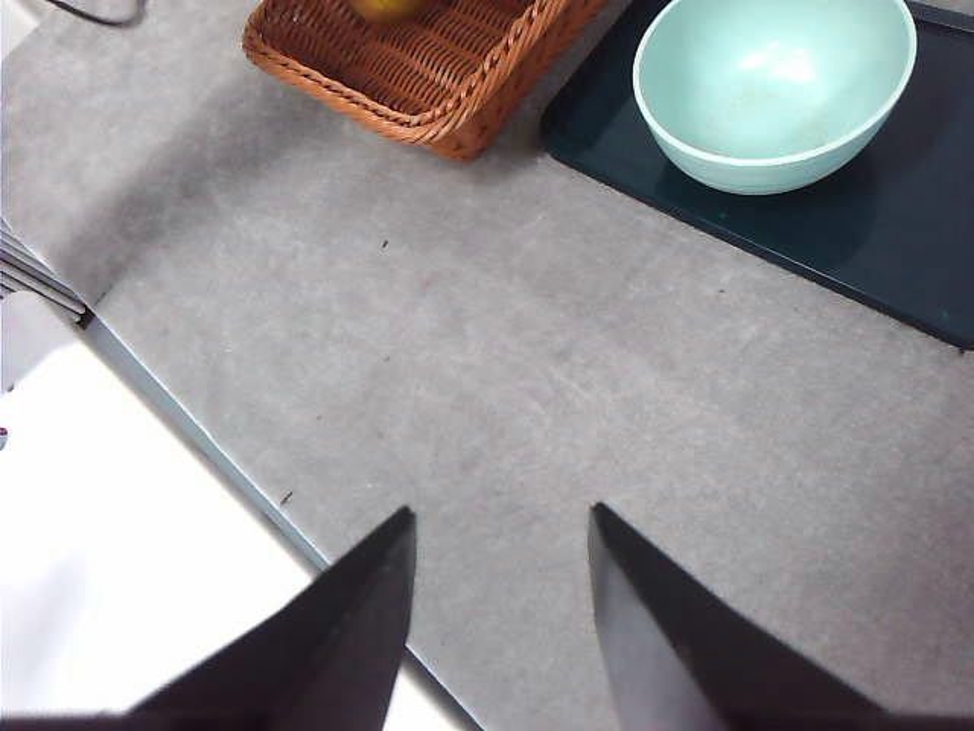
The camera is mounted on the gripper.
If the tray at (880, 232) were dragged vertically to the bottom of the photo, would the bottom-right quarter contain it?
yes
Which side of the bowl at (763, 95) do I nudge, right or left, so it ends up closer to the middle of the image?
right
